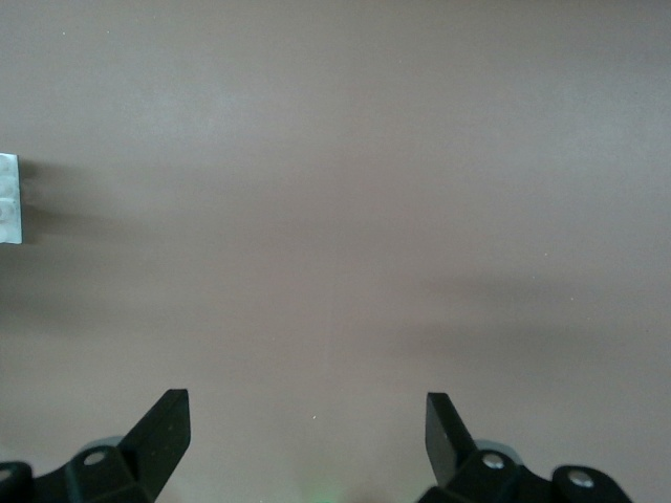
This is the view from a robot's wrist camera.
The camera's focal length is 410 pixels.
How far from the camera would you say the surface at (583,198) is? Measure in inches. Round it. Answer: That's 22 inches.
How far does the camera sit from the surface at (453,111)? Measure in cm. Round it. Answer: Approximately 54 centimeters.
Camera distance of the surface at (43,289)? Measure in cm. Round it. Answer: It's roughly 60 centimeters from the lens.
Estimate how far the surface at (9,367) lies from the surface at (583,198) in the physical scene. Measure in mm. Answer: Best guess: 888 millimeters.
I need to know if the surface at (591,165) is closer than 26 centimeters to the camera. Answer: no
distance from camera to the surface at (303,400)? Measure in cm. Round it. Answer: Roughly 62 centimeters from the viewpoint.
